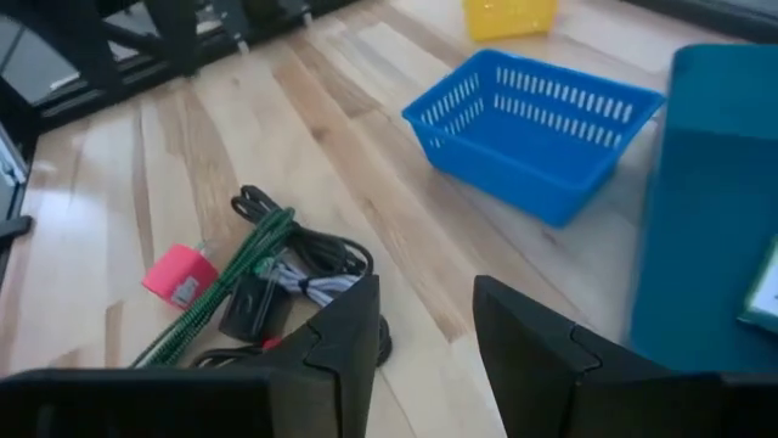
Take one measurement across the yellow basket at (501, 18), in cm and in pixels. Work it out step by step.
Actual size ≈ 9.6 cm
Edges: (467, 20), (552, 20)
Size in the image = 552 - 467 = 85 px
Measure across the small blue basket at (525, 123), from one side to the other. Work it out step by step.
Actual size ≈ 11.6 cm
Edges: (490, 193), (553, 65)
Size in the image = √((553 - 490)² + (193 - 65)²) = 143 px
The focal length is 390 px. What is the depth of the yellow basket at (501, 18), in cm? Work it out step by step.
Distance = focal length · actual size / size in the image = 390 · 9.6 / 85 = 44.0 cm
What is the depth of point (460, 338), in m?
0.25
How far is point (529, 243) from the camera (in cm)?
28.2
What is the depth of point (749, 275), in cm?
23.5
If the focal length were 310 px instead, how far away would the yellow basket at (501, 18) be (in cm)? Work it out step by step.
Distance = focal length · actual size / size in the image = 310 · 9.6 / 85 = 35.0 cm
